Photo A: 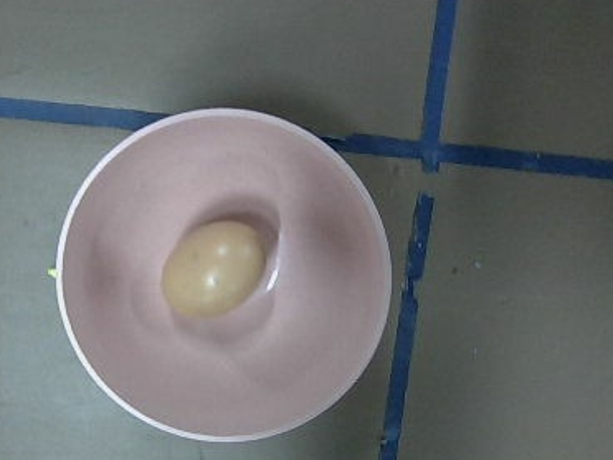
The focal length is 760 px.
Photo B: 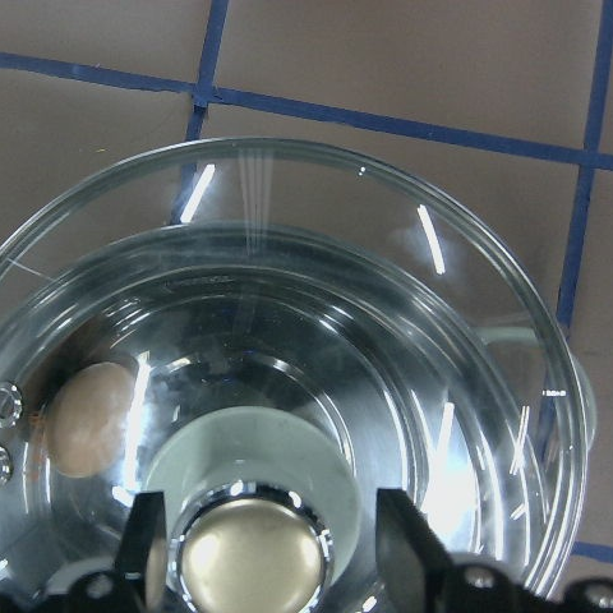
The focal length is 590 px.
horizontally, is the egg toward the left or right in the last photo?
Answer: left
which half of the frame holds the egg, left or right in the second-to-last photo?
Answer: left
